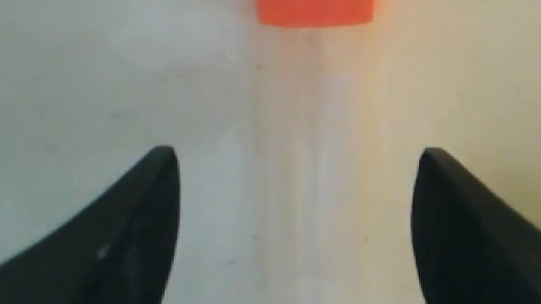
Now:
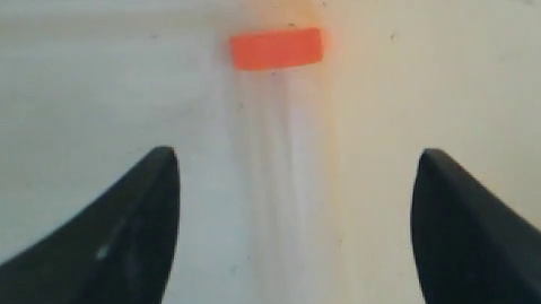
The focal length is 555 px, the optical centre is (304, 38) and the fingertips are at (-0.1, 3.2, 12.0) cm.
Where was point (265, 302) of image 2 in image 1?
[263, 302]
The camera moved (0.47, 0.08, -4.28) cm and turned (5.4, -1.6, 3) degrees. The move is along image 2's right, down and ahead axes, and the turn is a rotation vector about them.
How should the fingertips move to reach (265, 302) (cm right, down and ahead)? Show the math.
Same point in image 1: (263, 302)
Lens distortion: small
Without the rotation = (263, 302) rotated by (-5.4, 1.6, -3) degrees = (293, 370)
Disparity in y = 370 - 302 = 68 px
Pixels from centre = 370 - 38 = 332 px
Depth = (focal length * move down - pixels from centre * move ahead) / disparity = (555 * 0.08 - 332 * (-4.28)) / 68 = (44.4 - (-1420.96)) / 68 = 1465.36 / 68 = 21.5 cm
Right of the camera = (x - centre x) * depth / focal length = (265 - 304) * 21.5 / 555 = -1.5 cm
Down from the camera = (y - centre y) * depth / focal length = (302 - 38) * 21.5 / 555 = 10.2 cm
Offset = (right, down, depth) - fingertips = (-1.5, 10.2, 21.5) - (-0.1, 3.2, 12.0) = (-1.4, 7.0, 9.5) cm
Would the fingertips close on that exact spot? no
